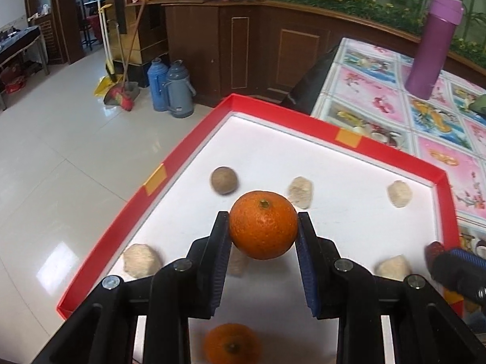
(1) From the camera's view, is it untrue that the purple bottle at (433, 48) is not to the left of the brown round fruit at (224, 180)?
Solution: no
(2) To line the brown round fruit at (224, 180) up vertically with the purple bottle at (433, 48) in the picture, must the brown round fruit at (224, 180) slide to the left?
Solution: no
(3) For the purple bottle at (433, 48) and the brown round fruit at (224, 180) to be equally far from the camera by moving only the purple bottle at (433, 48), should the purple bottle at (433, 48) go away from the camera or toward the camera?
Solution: toward the camera
